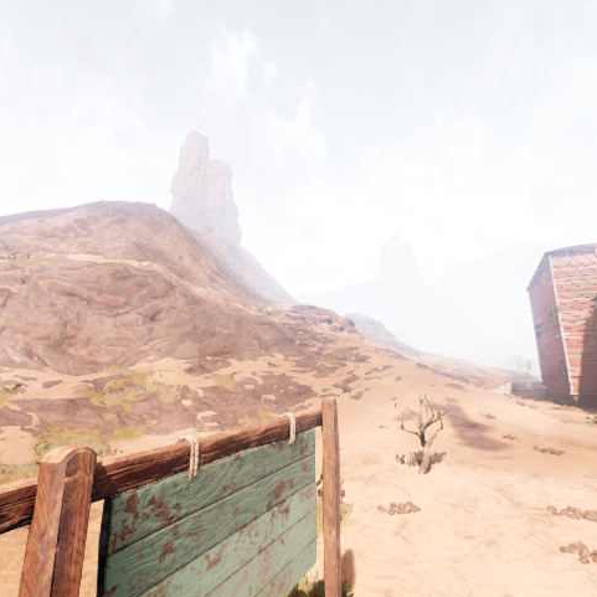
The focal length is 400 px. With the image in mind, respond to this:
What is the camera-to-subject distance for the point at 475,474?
1027cm

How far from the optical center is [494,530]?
268 inches

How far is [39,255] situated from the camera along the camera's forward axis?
33357 millimetres

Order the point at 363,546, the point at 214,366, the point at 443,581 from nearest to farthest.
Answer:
1. the point at 443,581
2. the point at 363,546
3. the point at 214,366

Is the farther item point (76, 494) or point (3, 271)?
point (3, 271)

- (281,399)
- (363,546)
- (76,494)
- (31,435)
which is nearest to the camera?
(76,494)

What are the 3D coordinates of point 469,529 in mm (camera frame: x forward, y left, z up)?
(6852, -2869, -3824)

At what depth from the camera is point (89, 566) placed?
597 cm

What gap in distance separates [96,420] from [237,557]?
590 inches

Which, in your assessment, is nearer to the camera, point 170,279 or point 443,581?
point 443,581

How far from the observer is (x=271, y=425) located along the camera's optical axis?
323 cm

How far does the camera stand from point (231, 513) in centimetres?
271

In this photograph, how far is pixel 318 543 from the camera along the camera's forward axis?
6536mm

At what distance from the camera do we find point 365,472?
35.2 feet

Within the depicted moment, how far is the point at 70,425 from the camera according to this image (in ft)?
49.6

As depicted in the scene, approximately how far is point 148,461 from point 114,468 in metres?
0.20

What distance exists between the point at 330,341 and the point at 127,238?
2397 centimetres

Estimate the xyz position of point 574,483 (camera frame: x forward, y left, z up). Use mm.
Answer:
(9250, -6346, -4224)

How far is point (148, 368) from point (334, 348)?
1115 cm

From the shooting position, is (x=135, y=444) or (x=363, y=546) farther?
(x=135, y=444)

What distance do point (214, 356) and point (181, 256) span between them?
828 inches

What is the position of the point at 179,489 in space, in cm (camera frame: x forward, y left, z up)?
(229, 64, -103)

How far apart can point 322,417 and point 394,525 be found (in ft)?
14.0
